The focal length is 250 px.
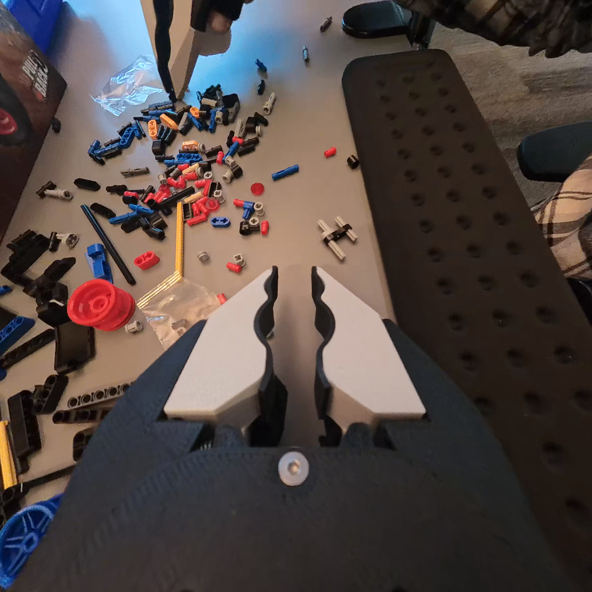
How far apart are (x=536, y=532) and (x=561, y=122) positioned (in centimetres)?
181.0

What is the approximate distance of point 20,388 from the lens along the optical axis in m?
0.163

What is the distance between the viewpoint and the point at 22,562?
0.117 meters

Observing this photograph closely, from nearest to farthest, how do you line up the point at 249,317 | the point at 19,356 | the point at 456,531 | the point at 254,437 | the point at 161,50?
the point at 456,531 → the point at 249,317 → the point at 254,437 → the point at 19,356 → the point at 161,50

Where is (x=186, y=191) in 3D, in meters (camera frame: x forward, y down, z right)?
(0.206, -0.087, -0.091)

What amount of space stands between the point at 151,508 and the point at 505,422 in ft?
0.495

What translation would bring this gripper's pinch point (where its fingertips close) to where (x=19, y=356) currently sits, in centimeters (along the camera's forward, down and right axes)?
(1.4, 5.6, -18.5)

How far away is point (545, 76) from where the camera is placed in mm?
1257

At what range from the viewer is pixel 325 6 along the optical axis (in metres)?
0.302

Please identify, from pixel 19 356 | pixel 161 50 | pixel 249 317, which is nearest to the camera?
pixel 249 317

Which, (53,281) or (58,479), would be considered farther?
(53,281)

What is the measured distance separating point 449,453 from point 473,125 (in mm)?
239

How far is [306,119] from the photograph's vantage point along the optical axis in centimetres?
23.4

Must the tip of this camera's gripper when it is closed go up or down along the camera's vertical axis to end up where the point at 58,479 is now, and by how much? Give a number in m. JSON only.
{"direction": "down", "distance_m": 0.121}

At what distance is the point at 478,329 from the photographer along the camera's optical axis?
13.7 centimetres

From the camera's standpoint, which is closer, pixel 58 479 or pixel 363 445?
pixel 363 445

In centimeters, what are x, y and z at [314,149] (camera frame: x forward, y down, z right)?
(22.0, -13.0, 1.6)

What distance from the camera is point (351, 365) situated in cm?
7.5

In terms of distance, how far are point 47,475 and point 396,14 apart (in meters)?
0.501

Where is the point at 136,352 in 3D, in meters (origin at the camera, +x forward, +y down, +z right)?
(0.166, 0.038, -0.107)

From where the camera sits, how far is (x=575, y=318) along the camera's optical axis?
0.135 meters

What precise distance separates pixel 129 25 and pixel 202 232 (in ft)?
1.143

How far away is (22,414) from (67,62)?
1.294 feet

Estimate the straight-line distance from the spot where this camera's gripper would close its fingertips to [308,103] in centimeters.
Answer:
19.5

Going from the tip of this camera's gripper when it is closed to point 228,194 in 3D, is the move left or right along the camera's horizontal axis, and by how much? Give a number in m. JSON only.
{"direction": "left", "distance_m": 0.057}

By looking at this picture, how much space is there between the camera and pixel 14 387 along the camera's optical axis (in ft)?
0.535

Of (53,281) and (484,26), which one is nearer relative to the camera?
(53,281)
